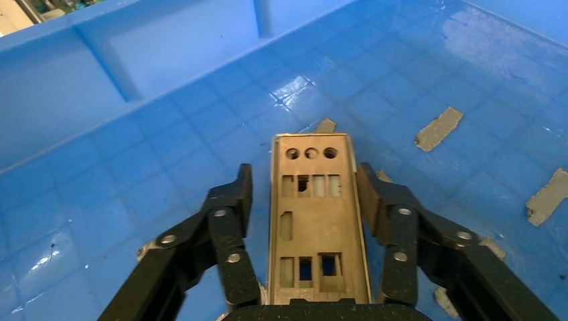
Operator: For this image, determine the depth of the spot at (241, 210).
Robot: Somewhere near 13 centimeters.
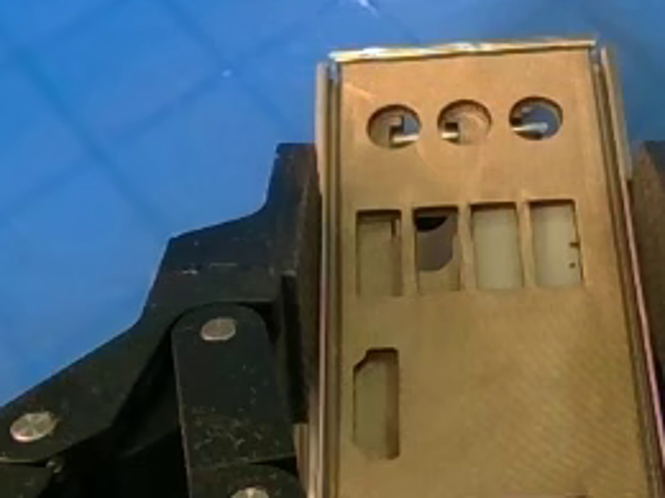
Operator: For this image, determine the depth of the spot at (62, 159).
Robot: Somewhere near 22 centimeters.
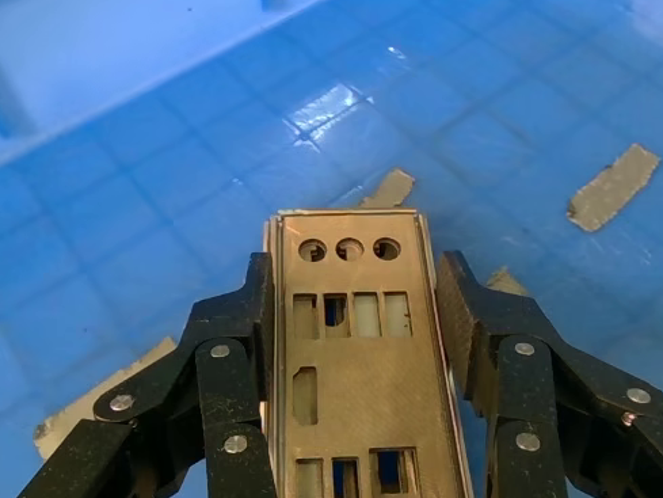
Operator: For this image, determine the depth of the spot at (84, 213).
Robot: Somewhere near 21 centimeters.
